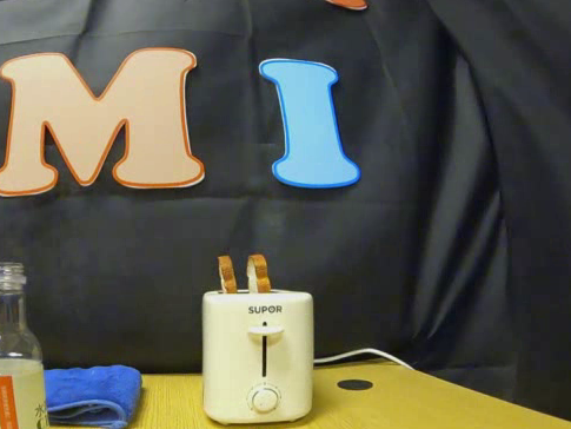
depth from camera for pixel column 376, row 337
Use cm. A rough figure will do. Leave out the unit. 65
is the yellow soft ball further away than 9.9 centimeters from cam not in the image
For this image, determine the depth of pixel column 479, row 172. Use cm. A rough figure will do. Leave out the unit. 72
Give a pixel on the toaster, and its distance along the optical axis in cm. column 258, row 355, 36 centimeters
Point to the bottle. column 5, row 361
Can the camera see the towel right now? yes
